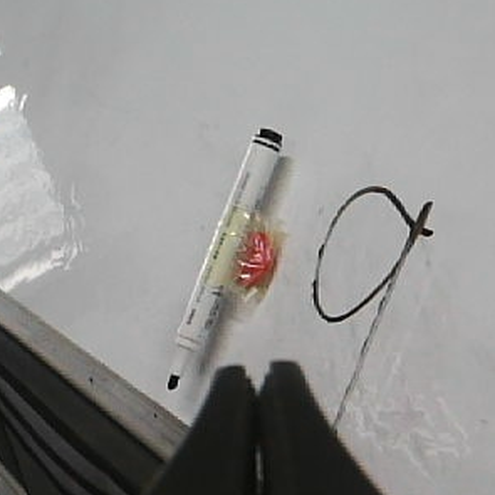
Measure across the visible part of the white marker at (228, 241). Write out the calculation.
Real size: about 13.7 cm
Endpoints: (173, 387), (271, 130)
Apparent size = sqrt((271 - 173)^2 + (387 - 130)^2) = 275 px
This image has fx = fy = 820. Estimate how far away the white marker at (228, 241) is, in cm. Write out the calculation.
Distance from the camera = focal length * real size / apparent size = 820 * 13.7 / 275 = 40.9 cm
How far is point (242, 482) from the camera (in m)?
0.081
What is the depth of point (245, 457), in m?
0.086
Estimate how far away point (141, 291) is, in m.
0.480
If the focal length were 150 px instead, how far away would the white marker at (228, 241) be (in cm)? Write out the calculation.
Distance from the camera = focal length * real size / apparent size = 150 * 13.7 / 275 = 7.5 cm
